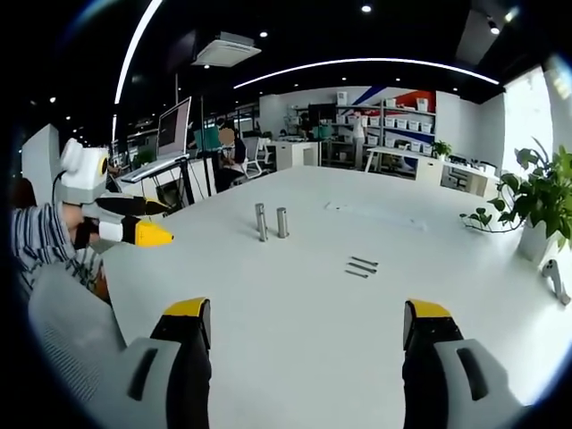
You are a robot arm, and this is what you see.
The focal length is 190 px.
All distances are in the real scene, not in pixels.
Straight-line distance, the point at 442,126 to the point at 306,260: 5.50m.
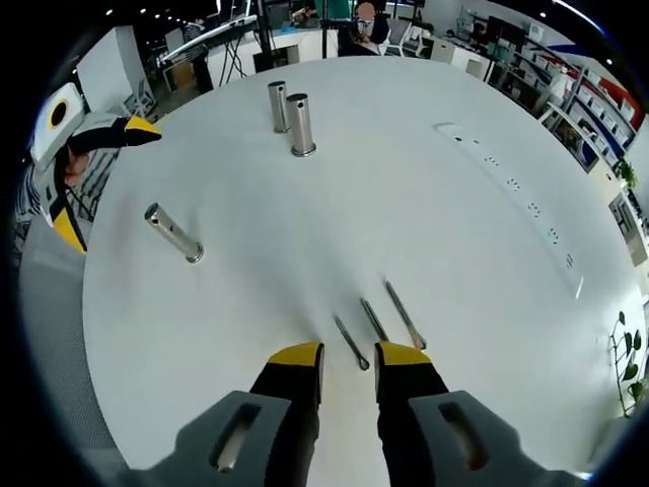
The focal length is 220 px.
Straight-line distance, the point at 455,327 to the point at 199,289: 0.19m.
